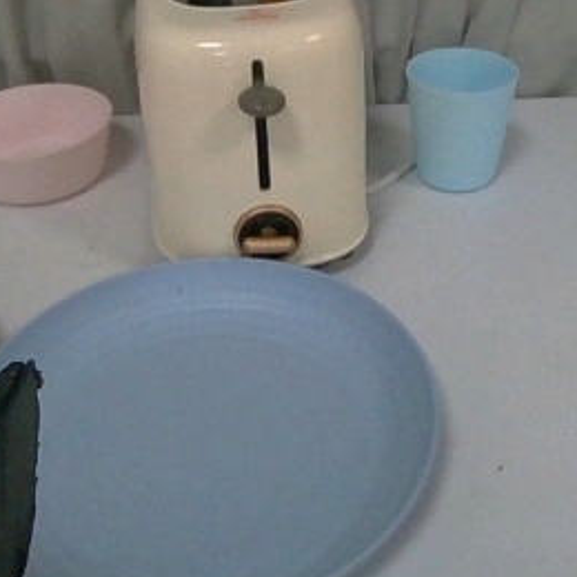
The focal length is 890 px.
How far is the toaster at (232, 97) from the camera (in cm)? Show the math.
True size ≈ 12.5 cm
Edge pixels: (141, 99), (365, 95)
Size in pixels = sqrt((365 - 141)^2 + (99 - 95)^2) = 224 px
Depth = focal length * true size / size in pixels = 890 * 12.5 / 224 = 49.7 cm
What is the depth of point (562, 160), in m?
0.66
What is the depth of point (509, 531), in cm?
38.4
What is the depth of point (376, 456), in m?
0.41
